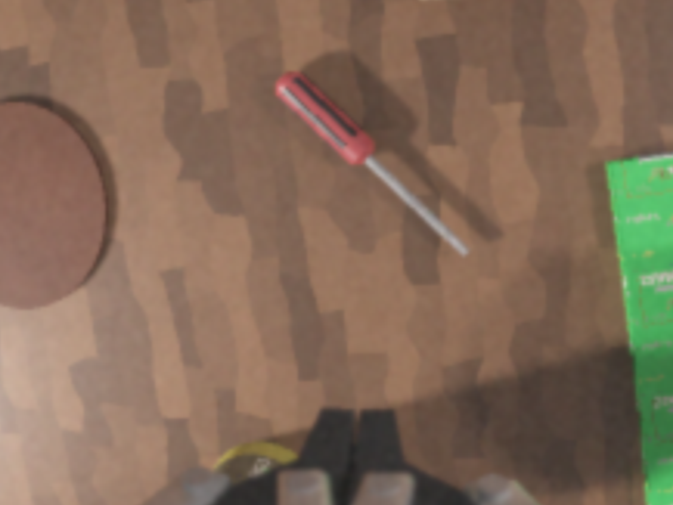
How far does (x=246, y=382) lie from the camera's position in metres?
0.391

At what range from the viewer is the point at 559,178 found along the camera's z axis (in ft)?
1.148

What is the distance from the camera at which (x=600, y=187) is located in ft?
1.140

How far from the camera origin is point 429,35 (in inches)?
13.71

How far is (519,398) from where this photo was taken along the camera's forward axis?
370 mm

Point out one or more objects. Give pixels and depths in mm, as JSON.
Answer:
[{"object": "screwdriver", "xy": [348, 140], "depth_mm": 348}, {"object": "coaster", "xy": [20, 206], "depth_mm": 390}]

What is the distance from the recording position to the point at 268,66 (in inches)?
14.26
